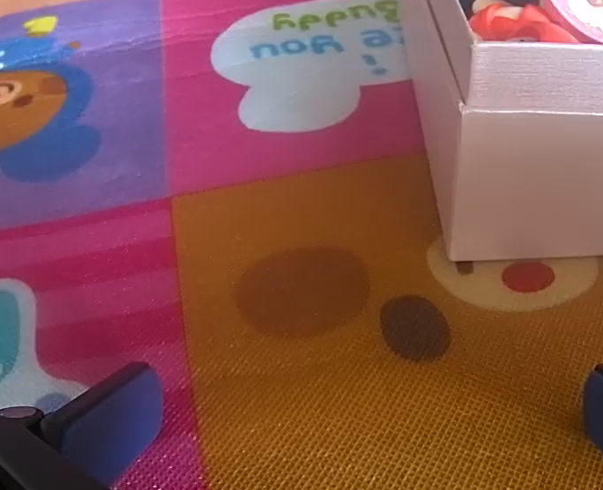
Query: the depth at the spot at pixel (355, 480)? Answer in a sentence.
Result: Seen from the camera, the spot at pixel (355, 480) lies at a depth of 13.9 centimeters.
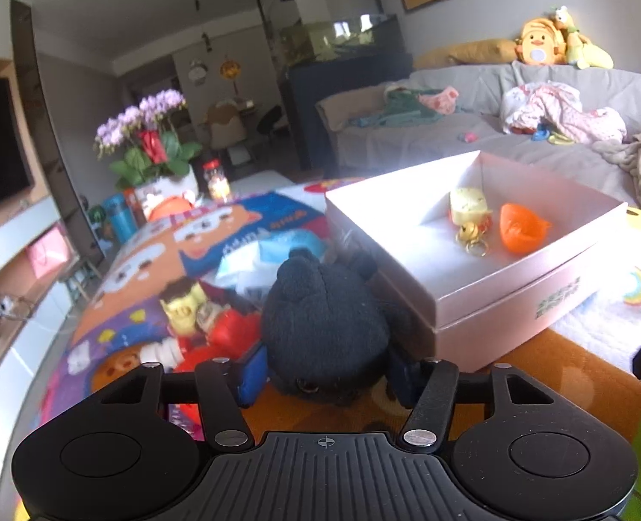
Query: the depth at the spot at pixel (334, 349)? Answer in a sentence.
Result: Seen from the camera, the spot at pixel (334, 349) lies at a depth of 13.1 centimeters.
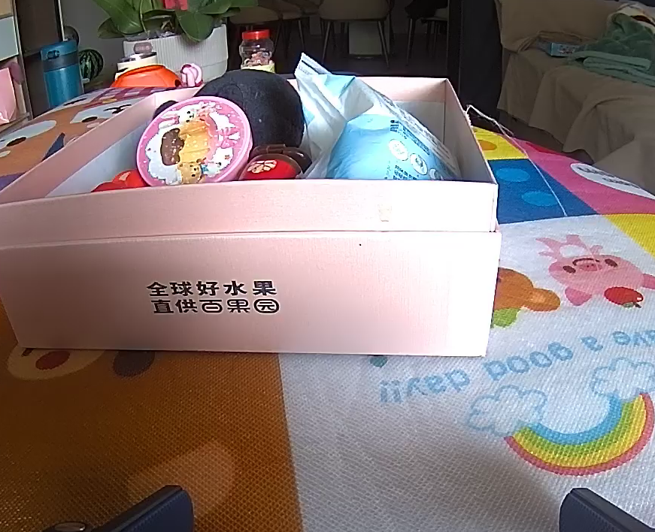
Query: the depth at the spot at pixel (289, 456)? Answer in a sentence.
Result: Seen from the camera, the spot at pixel (289, 456) lies at a depth of 16.5 centimeters.
